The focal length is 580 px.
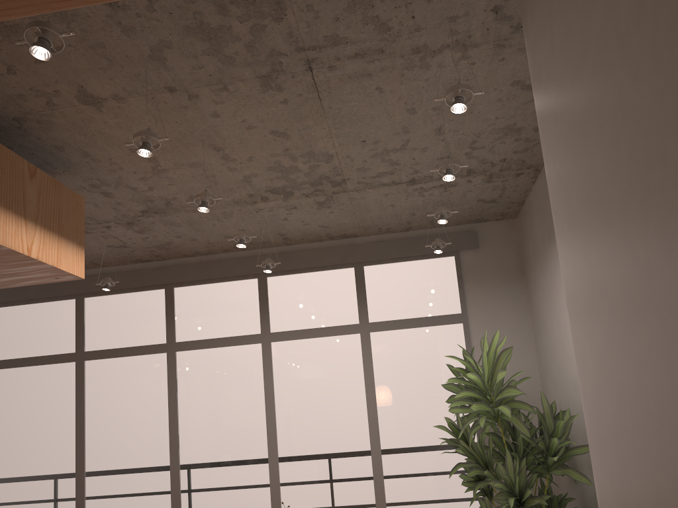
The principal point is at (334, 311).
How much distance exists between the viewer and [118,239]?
18.2ft

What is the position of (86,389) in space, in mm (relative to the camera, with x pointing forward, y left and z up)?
(6172, 2623, -837)

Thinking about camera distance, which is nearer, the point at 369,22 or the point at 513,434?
the point at 369,22

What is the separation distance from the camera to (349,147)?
4.03m

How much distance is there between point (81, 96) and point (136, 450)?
3886mm

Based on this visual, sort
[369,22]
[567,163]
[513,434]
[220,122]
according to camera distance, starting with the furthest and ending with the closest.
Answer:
[513,434] > [220,122] > [369,22] > [567,163]

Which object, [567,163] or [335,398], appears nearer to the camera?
[567,163]

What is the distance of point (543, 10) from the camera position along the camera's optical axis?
173 centimetres

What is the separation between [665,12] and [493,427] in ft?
15.3

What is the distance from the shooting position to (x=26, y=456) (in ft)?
20.1

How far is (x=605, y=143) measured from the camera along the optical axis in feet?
4.42

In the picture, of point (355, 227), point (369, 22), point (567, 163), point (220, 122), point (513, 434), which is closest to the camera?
point (567, 163)

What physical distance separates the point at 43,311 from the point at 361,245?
3556 mm

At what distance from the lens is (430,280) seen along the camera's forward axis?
5.88m

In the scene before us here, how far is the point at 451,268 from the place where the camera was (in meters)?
5.87

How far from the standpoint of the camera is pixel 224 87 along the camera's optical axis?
126 inches

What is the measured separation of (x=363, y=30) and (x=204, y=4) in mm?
759

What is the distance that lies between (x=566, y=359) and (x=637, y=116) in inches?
145

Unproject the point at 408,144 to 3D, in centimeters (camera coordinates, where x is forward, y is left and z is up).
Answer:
(407, -51, 116)

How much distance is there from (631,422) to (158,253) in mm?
5394

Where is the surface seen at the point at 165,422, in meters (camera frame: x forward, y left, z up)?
(6.00, 1.74, -1.15)

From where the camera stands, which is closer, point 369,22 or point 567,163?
point 567,163

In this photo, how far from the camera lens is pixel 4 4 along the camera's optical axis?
1663 mm
